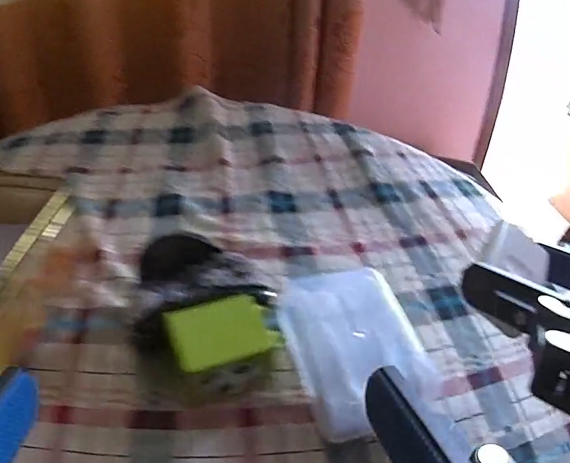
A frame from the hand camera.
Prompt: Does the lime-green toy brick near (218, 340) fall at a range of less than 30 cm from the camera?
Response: Yes

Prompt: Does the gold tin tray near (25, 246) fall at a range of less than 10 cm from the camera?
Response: No

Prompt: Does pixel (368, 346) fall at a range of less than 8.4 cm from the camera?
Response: No

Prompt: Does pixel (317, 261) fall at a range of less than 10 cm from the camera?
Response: No

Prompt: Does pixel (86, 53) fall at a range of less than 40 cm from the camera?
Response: No

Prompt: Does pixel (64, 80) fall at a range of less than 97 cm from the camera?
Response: Yes

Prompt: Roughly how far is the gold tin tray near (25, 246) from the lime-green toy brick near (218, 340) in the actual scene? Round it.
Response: About 10 cm

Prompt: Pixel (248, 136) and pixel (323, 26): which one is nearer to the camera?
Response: Pixel (248, 136)

